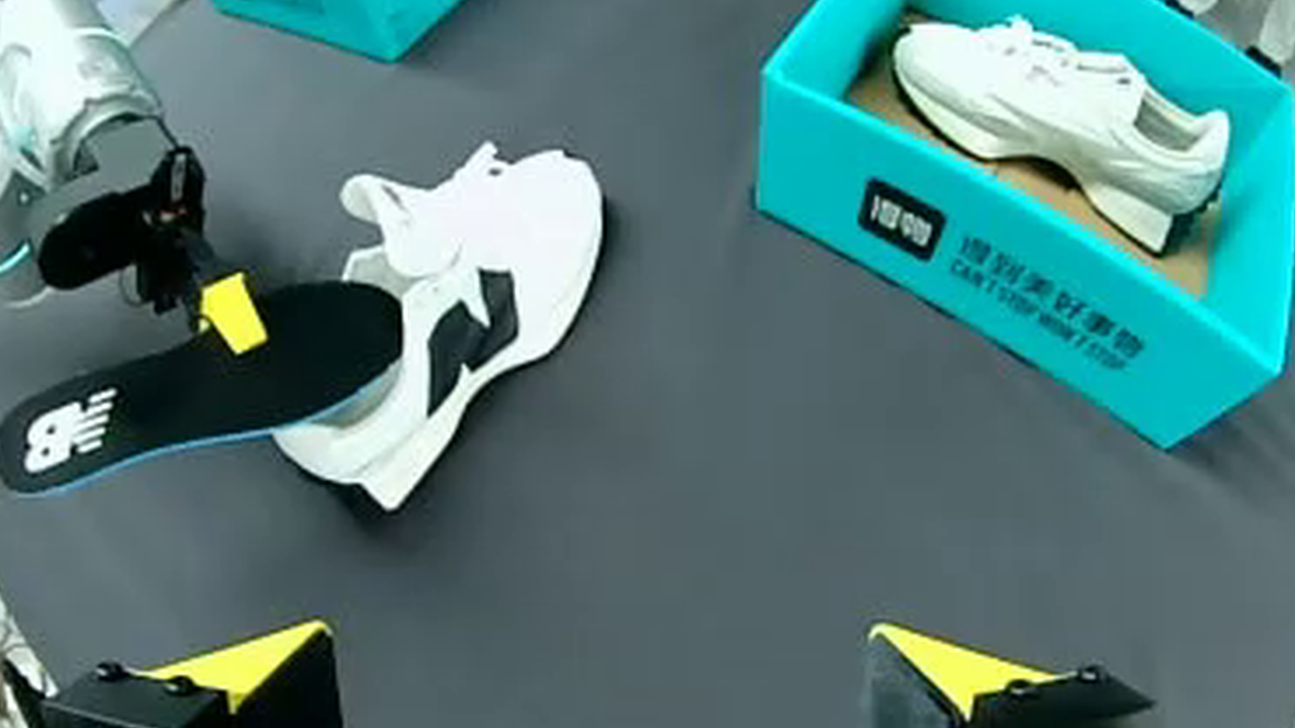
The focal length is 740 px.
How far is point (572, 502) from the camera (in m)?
0.471
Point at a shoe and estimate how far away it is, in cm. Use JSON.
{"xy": [484, 253], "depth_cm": 46.7}
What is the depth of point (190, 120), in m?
0.699
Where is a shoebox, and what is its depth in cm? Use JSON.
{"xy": [1174, 334], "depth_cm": 34.0}
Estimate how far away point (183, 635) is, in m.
0.468
